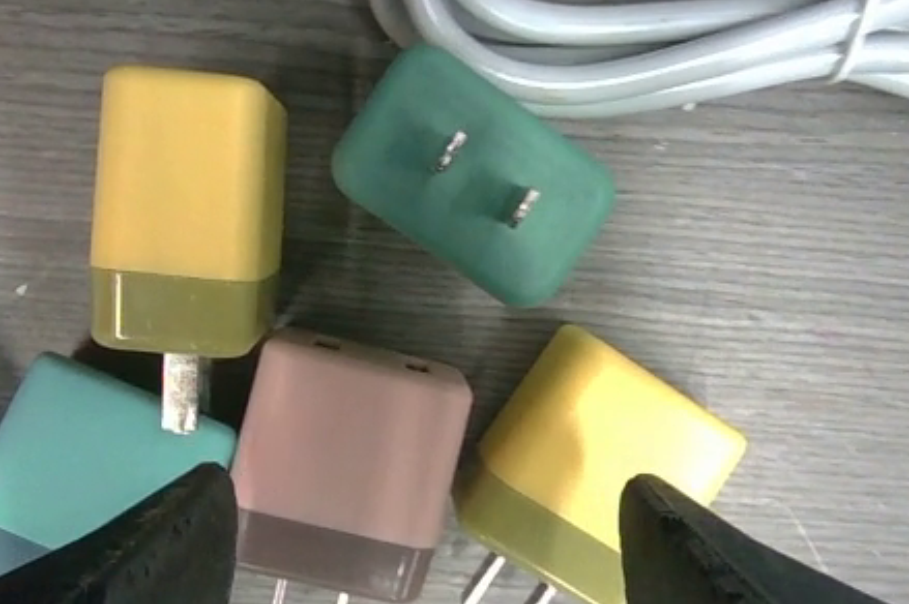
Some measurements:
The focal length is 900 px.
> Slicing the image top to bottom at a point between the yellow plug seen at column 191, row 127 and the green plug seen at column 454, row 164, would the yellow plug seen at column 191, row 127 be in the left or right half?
Left.
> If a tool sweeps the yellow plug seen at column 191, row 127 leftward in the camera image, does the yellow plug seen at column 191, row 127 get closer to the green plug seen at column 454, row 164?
No.
